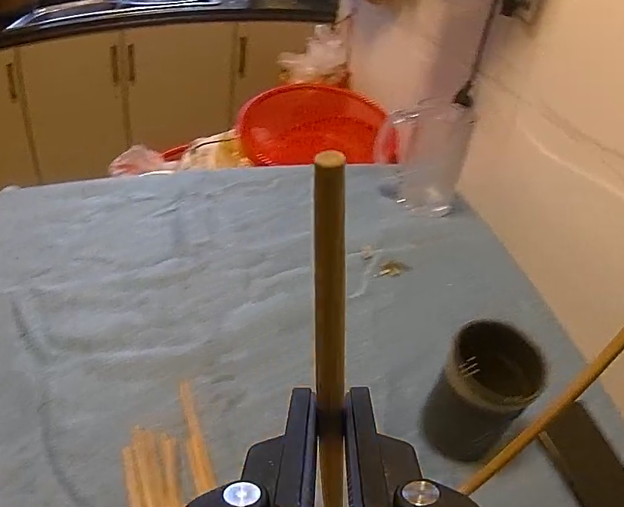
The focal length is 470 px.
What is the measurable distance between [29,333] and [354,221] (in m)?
0.42

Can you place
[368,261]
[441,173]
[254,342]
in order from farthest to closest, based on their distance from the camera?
1. [441,173]
2. [368,261]
3. [254,342]

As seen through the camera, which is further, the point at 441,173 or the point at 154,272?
the point at 441,173

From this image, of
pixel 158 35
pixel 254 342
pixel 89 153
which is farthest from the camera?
pixel 89 153

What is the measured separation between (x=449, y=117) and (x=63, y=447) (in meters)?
0.56

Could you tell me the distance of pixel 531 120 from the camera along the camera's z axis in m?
0.67

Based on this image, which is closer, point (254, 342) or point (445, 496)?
point (445, 496)

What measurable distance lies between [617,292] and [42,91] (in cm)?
164.8

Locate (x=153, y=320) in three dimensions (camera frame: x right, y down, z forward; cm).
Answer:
(-15.9, 6.6, 44.2)

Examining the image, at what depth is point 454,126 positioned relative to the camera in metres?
0.56

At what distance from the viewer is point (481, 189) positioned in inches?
32.38

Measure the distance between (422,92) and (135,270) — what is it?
77.0cm

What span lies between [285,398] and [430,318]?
0.19 metres

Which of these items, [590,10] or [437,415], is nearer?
[437,415]

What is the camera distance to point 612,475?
335 millimetres

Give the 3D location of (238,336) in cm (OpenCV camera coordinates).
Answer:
(-7.1, 7.9, 44.2)

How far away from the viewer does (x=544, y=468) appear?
351 millimetres

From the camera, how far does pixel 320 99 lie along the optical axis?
1079 mm

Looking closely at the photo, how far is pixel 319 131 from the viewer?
1100mm

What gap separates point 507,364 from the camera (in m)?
0.36

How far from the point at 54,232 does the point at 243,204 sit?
0.26 meters

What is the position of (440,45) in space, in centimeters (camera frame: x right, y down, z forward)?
(26.6, -44.2, 88.8)

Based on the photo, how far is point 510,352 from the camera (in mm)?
357
